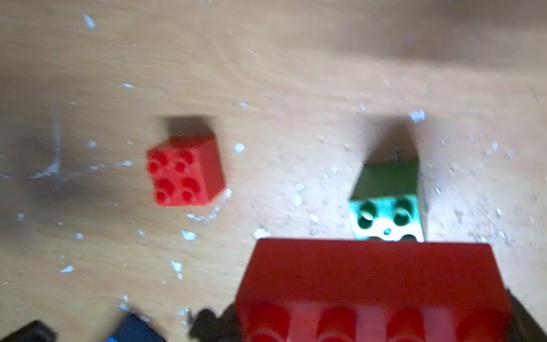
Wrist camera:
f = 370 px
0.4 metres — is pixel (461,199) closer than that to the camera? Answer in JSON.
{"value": true}
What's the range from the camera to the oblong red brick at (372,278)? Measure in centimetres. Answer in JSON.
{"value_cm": 8.6}
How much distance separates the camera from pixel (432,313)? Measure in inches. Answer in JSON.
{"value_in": 3.0}
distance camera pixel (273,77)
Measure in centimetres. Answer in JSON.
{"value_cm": 19.7}
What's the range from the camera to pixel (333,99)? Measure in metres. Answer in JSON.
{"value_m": 0.188}
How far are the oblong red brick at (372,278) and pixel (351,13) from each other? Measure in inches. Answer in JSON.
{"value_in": 5.0}
